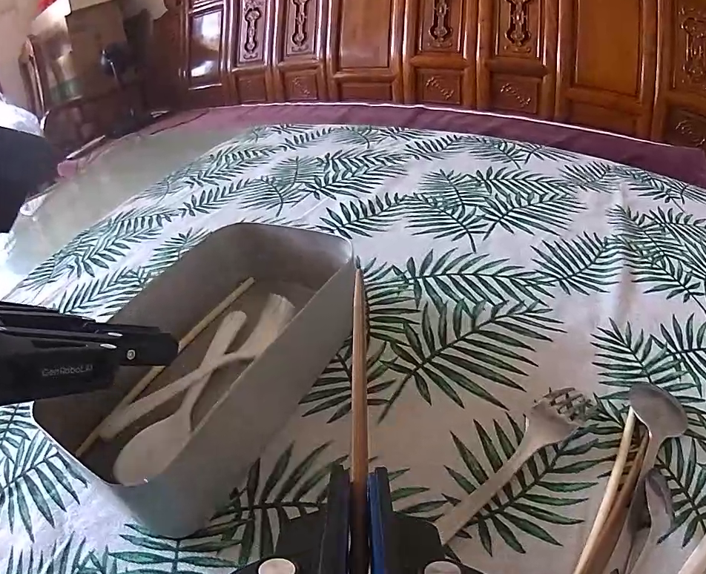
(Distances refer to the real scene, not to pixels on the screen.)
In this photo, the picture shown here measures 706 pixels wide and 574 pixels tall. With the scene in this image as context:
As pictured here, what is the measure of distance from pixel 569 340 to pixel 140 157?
2.637 ft

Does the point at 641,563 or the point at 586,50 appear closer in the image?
the point at 641,563

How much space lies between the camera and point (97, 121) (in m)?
1.582

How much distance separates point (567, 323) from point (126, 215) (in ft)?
1.736

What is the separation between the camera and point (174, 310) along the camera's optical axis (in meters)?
0.305

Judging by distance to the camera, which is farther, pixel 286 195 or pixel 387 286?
pixel 286 195

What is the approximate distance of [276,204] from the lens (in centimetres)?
48.7

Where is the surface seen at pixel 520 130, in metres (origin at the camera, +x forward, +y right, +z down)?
(0.977, 0.382, -0.377)

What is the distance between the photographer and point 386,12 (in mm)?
1206

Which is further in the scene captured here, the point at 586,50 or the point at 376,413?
the point at 586,50

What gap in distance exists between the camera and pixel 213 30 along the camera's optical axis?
5.030 feet

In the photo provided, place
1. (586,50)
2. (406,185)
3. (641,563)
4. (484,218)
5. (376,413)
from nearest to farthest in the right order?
1. (641,563)
2. (376,413)
3. (484,218)
4. (406,185)
5. (586,50)

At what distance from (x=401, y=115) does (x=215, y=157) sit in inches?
24.73

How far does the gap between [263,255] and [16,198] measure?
0.221m

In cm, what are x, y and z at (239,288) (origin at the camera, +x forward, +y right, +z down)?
(35.2, -8.8, 0.0)

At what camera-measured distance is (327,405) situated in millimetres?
254

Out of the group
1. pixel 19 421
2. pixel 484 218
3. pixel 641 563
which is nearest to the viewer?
pixel 641 563

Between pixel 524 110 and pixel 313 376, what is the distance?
3.658 ft

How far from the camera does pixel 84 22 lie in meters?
1.464

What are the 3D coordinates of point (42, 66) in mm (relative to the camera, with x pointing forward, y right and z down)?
(1470, -1309, -1027)

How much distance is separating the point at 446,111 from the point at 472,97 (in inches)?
4.45

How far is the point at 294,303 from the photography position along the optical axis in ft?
1.083

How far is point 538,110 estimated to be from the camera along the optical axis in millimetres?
1093
